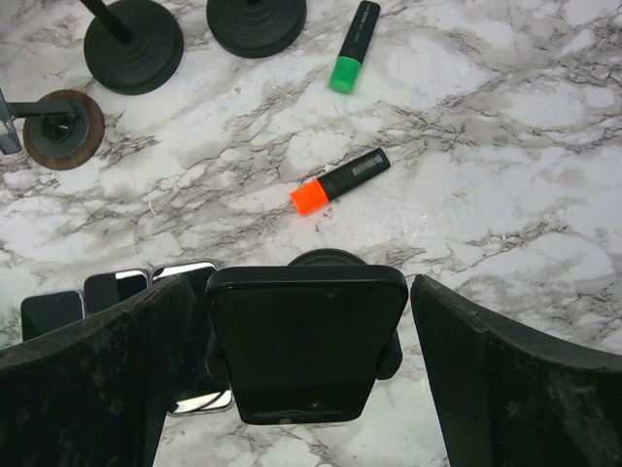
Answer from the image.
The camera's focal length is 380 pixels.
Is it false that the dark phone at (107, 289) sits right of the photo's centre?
yes
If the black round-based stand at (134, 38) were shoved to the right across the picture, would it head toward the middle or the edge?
the middle
